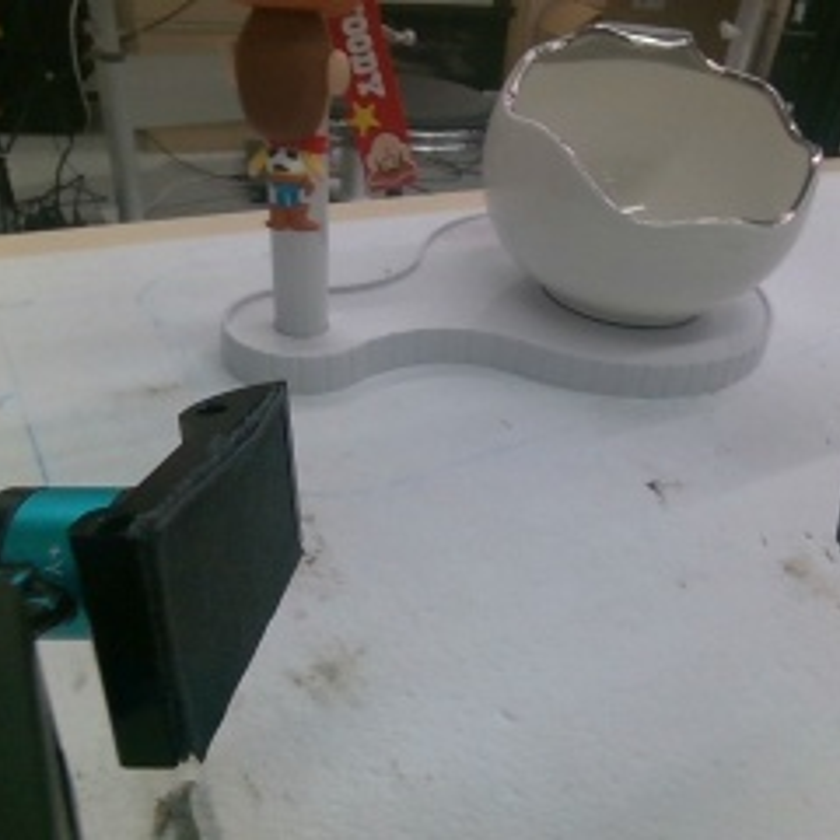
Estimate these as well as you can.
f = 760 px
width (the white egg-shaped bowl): 12.6 cm
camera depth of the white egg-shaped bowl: 36.4 cm
